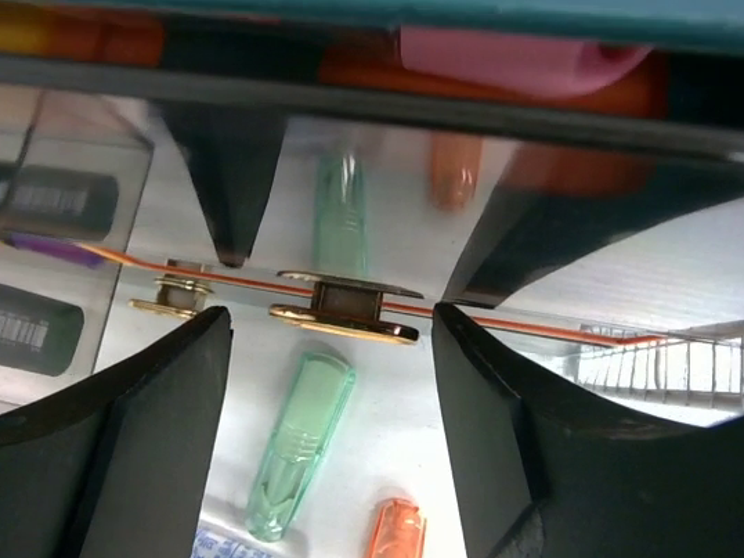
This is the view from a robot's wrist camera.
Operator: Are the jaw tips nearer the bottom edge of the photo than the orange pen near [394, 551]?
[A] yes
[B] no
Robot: [B] no
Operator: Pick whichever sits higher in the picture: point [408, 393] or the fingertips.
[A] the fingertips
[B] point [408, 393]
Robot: [A] the fingertips
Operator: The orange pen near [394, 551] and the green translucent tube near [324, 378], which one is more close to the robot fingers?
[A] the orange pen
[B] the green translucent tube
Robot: [B] the green translucent tube
